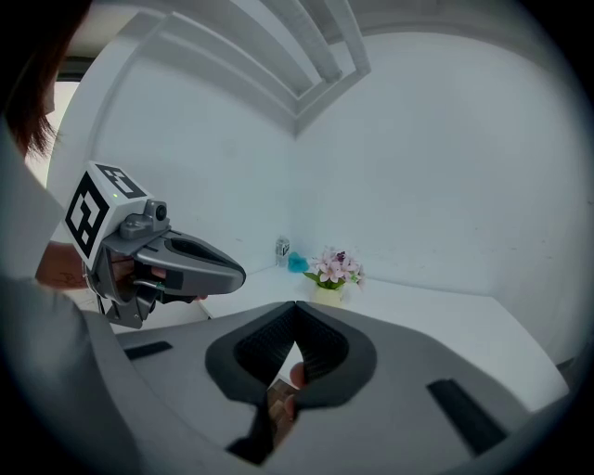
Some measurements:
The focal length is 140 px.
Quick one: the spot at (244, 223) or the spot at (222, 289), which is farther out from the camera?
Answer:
spot at (244, 223)
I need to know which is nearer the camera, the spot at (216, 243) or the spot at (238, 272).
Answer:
spot at (238, 272)
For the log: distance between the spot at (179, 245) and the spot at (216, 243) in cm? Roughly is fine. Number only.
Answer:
40
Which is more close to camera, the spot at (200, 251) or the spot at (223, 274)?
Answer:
spot at (223, 274)
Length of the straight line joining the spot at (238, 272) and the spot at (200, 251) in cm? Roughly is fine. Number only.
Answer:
6
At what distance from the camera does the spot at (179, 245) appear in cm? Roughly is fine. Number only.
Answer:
13
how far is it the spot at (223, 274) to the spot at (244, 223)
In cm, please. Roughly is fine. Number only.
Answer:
51
